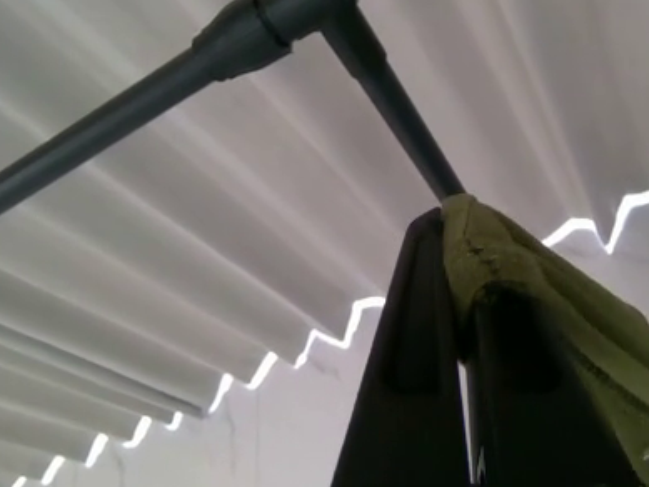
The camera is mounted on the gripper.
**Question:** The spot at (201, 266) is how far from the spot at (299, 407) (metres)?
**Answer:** 0.52

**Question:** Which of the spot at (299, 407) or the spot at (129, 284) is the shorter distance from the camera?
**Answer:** spot at (129, 284)

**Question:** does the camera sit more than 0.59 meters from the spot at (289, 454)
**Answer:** Yes

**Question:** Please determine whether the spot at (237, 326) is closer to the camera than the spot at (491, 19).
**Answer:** No

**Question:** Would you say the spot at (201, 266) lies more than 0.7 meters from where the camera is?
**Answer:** Yes

